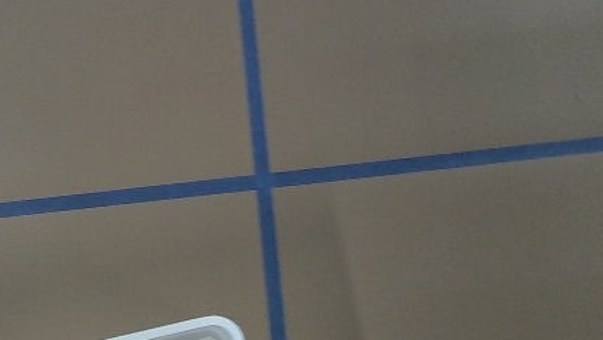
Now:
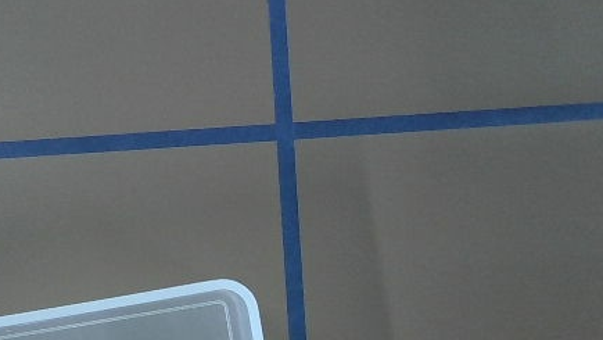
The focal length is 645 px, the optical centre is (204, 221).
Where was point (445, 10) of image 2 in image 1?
[398, 69]
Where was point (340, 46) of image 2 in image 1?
[306, 104]
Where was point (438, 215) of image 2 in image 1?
[404, 251]
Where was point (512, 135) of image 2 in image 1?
[465, 176]
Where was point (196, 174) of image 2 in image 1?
[182, 222]
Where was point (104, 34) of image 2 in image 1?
[96, 101]
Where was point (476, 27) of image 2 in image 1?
[426, 82]
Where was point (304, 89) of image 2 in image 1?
[276, 143]
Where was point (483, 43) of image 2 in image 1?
[433, 96]
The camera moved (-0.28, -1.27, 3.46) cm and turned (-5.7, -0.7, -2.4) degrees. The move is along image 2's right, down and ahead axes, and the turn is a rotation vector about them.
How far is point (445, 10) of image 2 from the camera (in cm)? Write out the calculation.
In image 1: (398, 69)
Lens distortion: small
With the camera's turn undone = (398, 69) rotated by (5.7, 0.7, 2.4) degrees = (420, 8)
Shift in x = 420 - 445 = -25 px
Pixels from centre = 420 - 204 = 216 px
Depth = (focal length * move right - pixels from centre * move ahead) / shift = (645 * (-0.28) - 216 * 3.46) / (-25) = (-180.6 - 747.36) / (-25) = -927.96 / (-25) = 37.1 cm
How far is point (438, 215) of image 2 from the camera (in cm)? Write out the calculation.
In image 1: (404, 251)
Lens distortion: small
With the camera's turn undone = (404, 251) rotated by (5.7, 0.7, 2.4) degrees = (413, 195)
Shift in x = 413 - 438 = -25 px
Pixels from centre = 413 - 204 = 209 px
Depth = (focal length * move right - pixels from centre * move ahead) / shift = (645 * (-0.28) - 209 * 3.46) / (-25) = (-180.6 - 723.14) / (-25) = -903.74 / (-25) = 36.1 cm
